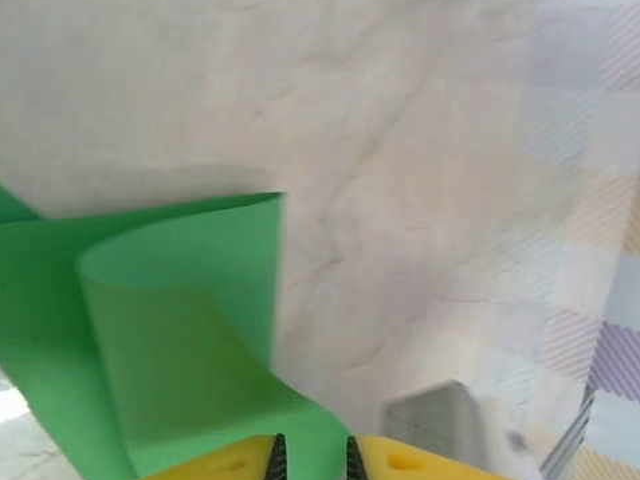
I'd like the distance from the camera to pixel (368, 148). Answer in centimetres. Just the number.
Answer:
17.2
I'd like the distance from the camera to the paper @ (158, 317). Answer in centimetres. Just the number.
Answer:
11.9
I'd like the distance from the camera to the blurred grey block @ (434, 420). Answer in centimetres. Just the number.
Answer:
13.2
I'd like the distance from the camera to pixel (240, 365). Answer in centimetres. Just the number.
Answer:
13.9
I'd like the distance from the camera to pixel (179, 476). Answer in centimetres. Just the number.
Answer:
7.2
I'd like the distance from the camera to pixel (375, 121). Answer in centimetres. Just the number.
Answer:
17.2
depth of pixel (444, 32) relative to pixel (148, 11), how much more
Answer in centimetres. Just the number.
Answer:
8.6
Need depth of pixel (228, 339) from the camera. Answer in centimetres. Just the number.
Answer:
13.6
